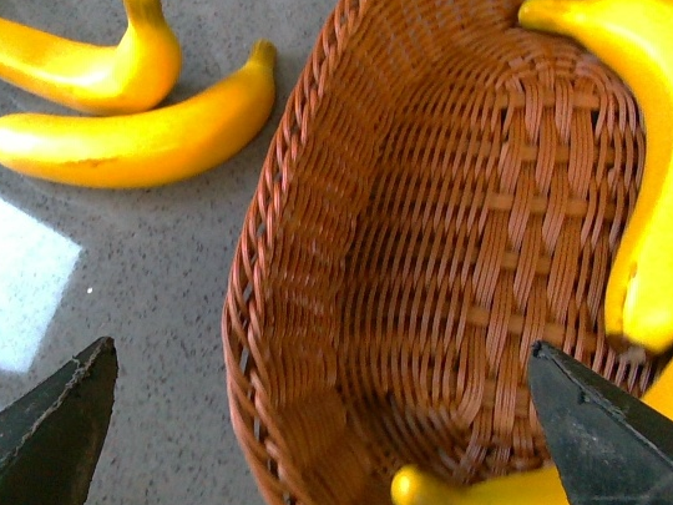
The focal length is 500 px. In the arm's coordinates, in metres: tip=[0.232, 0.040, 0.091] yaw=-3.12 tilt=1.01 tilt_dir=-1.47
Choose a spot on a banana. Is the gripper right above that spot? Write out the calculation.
Banana: at (152, 149)
Going straight down, the gripper lands at: (333, 429)
Error right in the picture ≈ -0.090 m
Error up in the picture ≈ 0.139 m
Picture right, in the arm's axes = (cos(yaw), sin(yaw)) = (cos(-3.12), sin(-3.12)) = (-1.000, -0.022)
Picture up, in the arm's axes = (-sin(yaw), cos(yaw)) = (0.022, -1.000)
Move = error right × picture right + error up × picture up = -0.090 × (-1.000, -0.022) + 0.139 × (0.022, -1.000) = (0.093, -0.137) m
New position = tip + move = (0.232, 0.040) + (0.093, -0.137) = (0.325, -0.097) m
Length of the move = √(0.093² + (-0.137)²) = 0.166 m
Lined up (within 0.02 m)? 0.166 ≥ 0.02, so no
